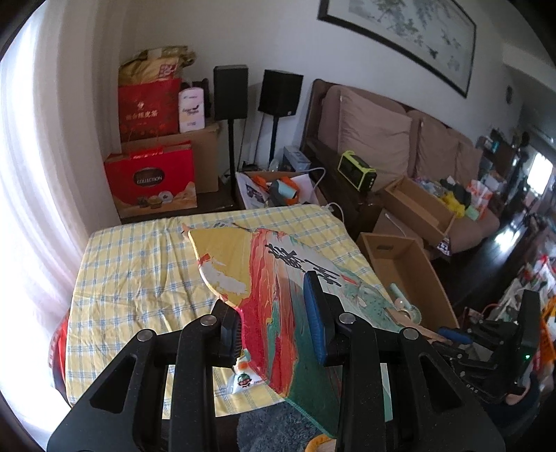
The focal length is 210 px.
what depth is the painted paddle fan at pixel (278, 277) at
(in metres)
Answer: About 0.12 m
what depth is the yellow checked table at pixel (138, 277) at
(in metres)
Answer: About 0.32 m
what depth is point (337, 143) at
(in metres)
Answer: About 1.00 m
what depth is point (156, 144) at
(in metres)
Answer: About 0.63 m
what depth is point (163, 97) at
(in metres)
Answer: About 0.56 m
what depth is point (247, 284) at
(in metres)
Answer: About 0.11 m
